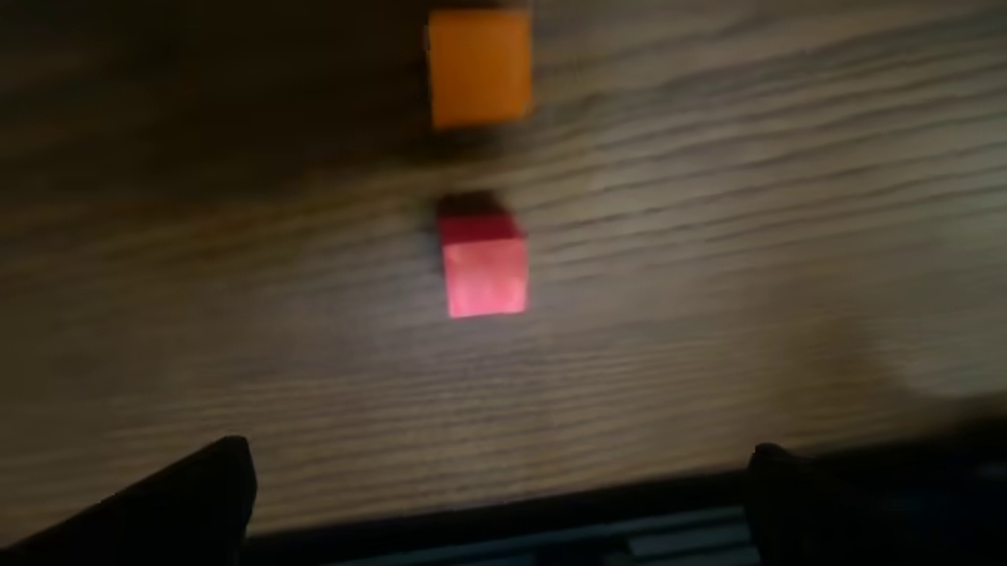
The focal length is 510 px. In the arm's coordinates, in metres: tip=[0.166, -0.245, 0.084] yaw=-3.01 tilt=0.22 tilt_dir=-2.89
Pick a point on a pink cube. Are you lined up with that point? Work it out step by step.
Pink cube: at (483, 271)
Going straight down, the gripper lands at: (459, 308)
Error right in the image ~ 0.008 m
Error up in the image ~ 0.011 m
Image right, in the arm's axes = (cos(yaw), sin(yaw)) = (cos(-3.01), sin(-3.01)) = (-0.991, -0.131)
Image up, in the arm's axes = (-sin(yaw), cos(yaw)) = (0.131, -0.991)
Move = error right * image right + error up * image up = 0.008 * (-0.991, -0.131) + 0.011 * (0.131, -0.991) = (-0.006, -0.012) m
Goal = tip + move = (0.166, -0.245) + (-0.006, -0.012) = (0.160, -0.257) m
Distance to move = sqrt((-0.006)**2 + (-0.012)**2) = 0.013 m
Lined up (within 0.02 m)? 0.013 < 0.02, so yes
